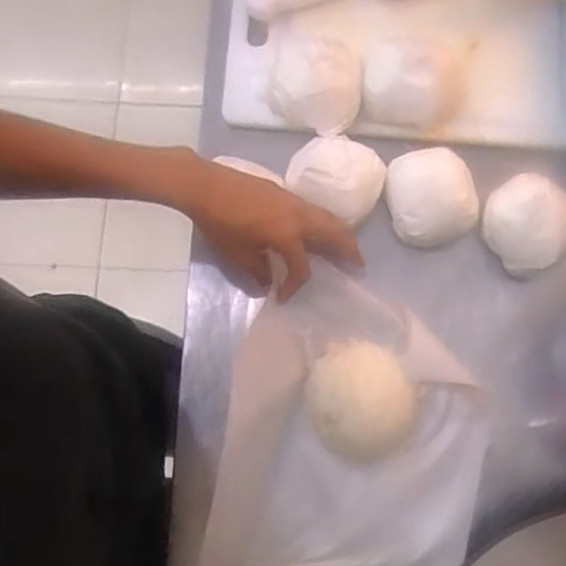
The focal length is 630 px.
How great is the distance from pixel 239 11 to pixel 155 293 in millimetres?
911

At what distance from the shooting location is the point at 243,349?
1.820ft

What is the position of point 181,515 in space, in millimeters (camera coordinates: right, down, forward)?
(-82, 192, 543)

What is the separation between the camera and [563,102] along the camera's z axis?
576mm

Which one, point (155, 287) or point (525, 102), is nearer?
point (525, 102)

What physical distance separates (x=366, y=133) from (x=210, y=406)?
284mm

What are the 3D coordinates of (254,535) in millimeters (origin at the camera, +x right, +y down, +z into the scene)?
(-23, 208, 536)

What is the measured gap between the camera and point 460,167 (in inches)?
21.41

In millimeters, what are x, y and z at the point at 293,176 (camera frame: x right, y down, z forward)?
(10, -92, 546)

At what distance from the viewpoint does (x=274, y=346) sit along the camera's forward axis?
0.55 metres

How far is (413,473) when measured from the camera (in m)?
0.54

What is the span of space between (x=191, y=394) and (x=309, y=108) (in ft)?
0.89

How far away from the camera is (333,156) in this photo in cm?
54.5

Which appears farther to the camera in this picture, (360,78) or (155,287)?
(155,287)

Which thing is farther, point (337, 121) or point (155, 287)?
point (155, 287)

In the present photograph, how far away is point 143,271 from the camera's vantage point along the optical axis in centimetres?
136.8

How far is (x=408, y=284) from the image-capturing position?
582 mm

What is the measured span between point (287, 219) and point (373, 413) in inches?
6.76

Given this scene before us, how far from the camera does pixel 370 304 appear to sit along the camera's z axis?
1.862 feet

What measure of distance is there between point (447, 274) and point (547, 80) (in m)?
0.21

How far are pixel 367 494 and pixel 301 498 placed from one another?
2.19 inches
